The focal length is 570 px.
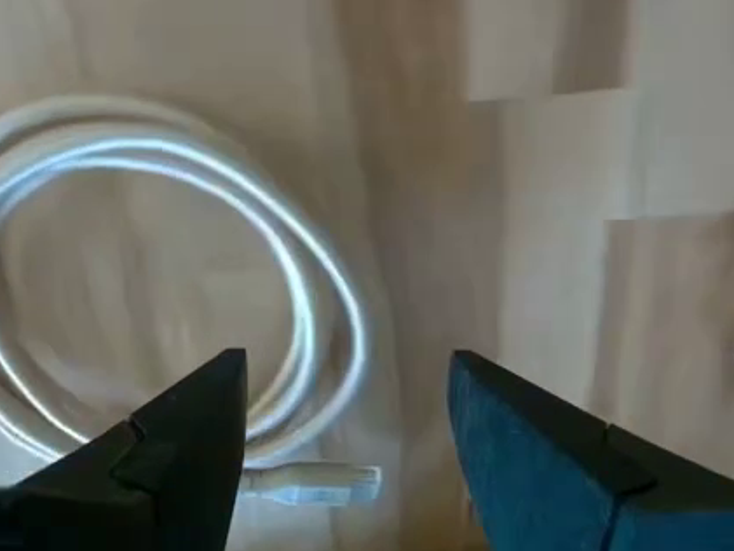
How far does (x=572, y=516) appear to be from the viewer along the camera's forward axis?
0.225ft

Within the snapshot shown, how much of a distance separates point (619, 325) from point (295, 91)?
0.436 feet

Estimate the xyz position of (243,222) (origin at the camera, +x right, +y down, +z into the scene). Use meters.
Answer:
(-0.041, -0.017, 0.183)

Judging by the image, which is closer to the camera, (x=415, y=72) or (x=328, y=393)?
(x=415, y=72)

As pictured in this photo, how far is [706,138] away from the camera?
6.97 inches

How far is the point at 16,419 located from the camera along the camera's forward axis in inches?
8.06

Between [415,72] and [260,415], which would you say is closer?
[415,72]

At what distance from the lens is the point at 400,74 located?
16.7 cm

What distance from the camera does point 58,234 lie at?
18.2 cm

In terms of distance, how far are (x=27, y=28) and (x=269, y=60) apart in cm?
7.3

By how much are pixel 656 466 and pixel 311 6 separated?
0.467 feet

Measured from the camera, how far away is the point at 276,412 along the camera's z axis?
0.20m

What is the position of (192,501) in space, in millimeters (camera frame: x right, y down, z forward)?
(-20, 26, 63)

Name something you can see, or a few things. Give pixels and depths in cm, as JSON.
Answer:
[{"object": "cream coil", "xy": [145, 300], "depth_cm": 19.3}]

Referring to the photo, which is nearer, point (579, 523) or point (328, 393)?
point (579, 523)

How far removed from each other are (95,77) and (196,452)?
14.0 cm

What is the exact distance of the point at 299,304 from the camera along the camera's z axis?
0.19 meters

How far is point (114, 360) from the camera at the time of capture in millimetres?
202
